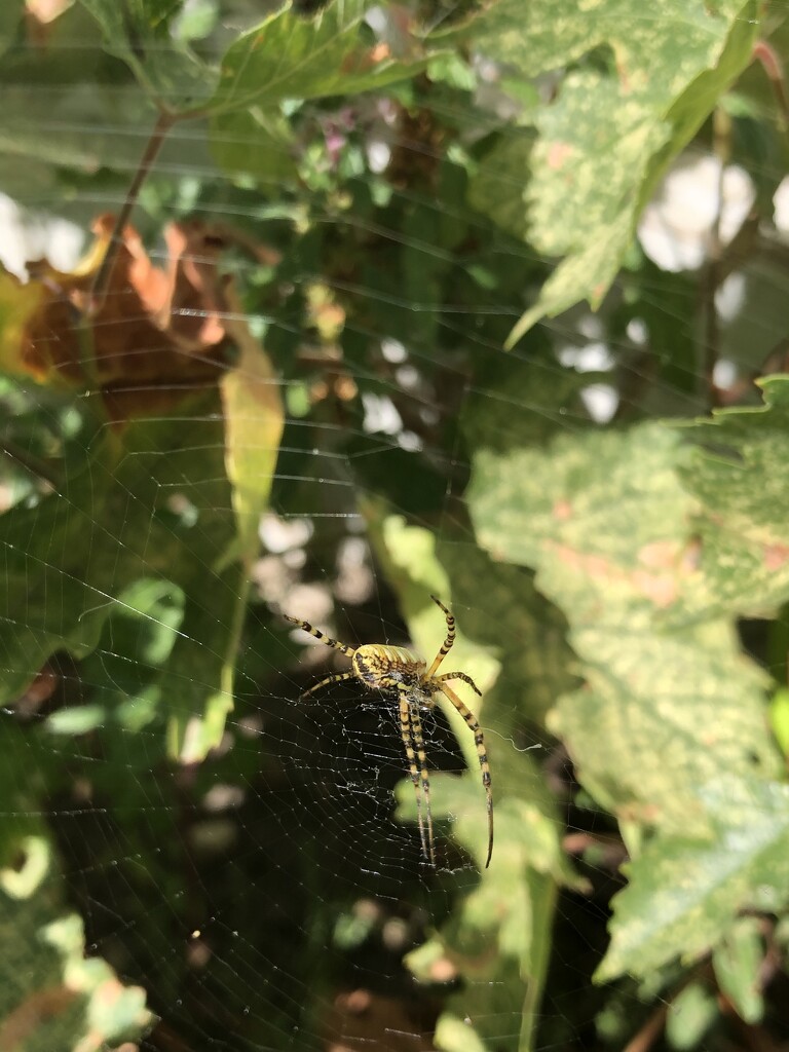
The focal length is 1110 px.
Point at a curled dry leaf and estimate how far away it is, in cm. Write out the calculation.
Pixel: (128, 321)
Edges: (2, 350), (221, 300)
Size in pixels = sqrt((221 - 2)^2 + (350 - 300)^2) = 225 px
Physical size: about 5.0 cm
Depth = focal length * physical size / size in pixels = 1110 * 5.0 / 225 = 24.7 cm
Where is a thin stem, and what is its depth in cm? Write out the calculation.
Pixel: (715, 258)
Edges: (711, 405), (721, 111)
Size in pixels = sqrt((721 - 711)^2 + (405 - 111)^2) = 294 px
Physical size: about 7.3 cm
Depth = focal length * physical size / size in pixels = 1110 * 7.3 / 294 = 27.6 cm
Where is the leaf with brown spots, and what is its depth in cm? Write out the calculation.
Pixel: (629, 616)
Edges: (560, 440), (702, 822)
Size in pixels = sqrt((702 - 560)^2 + (822 - 440)^2) = 408 px
Physical size: about 9.1 cm
Depth = focal length * physical size / size in pixels = 1110 * 9.1 / 408 = 24.8 cm
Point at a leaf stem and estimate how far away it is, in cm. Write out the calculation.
Pixel: (127, 210)
Edges: (91, 312), (165, 115)
Size in pixels = sqrt((165 - 91)^2 + (312 - 115)^2) = 210 px
Physical size: about 4.6 cm
Depth = focal length * physical size / size in pixels = 1110 * 4.6 / 210 = 24.3 cm
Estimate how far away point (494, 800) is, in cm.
27.0
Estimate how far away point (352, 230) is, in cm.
27.4
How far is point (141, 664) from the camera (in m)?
0.257
